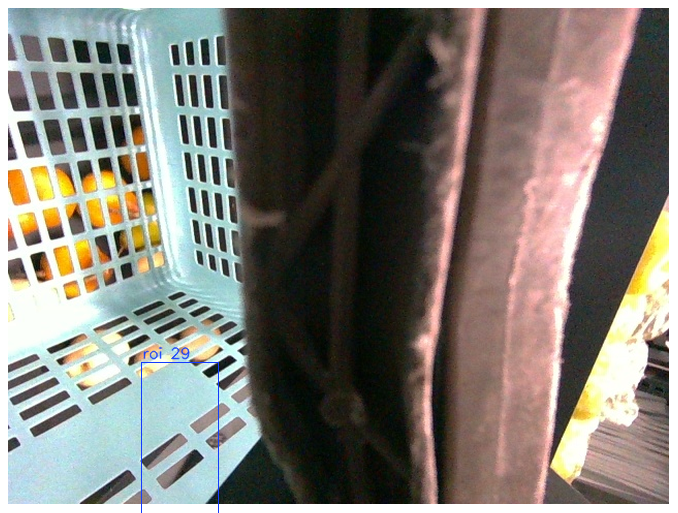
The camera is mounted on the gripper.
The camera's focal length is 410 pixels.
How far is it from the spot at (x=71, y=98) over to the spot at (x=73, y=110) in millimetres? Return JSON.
{"value_mm": 12}
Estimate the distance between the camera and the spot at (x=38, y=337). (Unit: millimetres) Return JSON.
{"value_mm": 284}
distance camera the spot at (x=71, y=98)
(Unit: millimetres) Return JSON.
{"value_mm": 269}
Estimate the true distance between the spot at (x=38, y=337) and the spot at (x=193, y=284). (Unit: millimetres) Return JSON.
{"value_mm": 112}
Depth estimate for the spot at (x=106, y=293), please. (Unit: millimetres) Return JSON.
{"value_mm": 315}
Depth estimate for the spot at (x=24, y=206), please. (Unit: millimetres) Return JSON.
{"value_mm": 257}
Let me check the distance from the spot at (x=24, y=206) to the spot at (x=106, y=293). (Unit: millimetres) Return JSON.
{"value_mm": 85}
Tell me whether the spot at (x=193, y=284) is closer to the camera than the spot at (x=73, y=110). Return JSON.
{"value": false}
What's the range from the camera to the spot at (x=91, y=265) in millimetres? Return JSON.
{"value_mm": 303}
